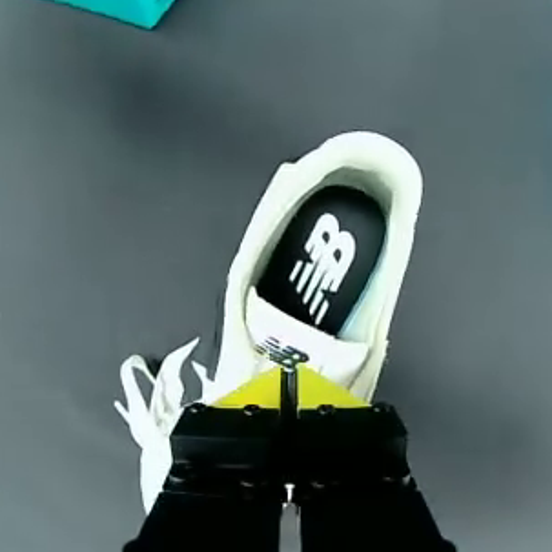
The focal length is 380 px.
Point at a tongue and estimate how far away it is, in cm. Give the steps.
Pixel: (279, 337)
Endpoints: (246, 316), (359, 371)
Apparent size = sqrt((359 - 246)^2 + (371 - 316)^2) = 126 px
Actual size ≈ 5.2 cm
Distance = focal length * actual size / apparent size = 380 * 5.2 / 126 = 15.7 cm
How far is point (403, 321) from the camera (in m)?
0.257
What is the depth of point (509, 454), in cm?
25.2
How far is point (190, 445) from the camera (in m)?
0.065
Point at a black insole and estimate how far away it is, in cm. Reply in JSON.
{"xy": [316, 274], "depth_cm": 21.7}
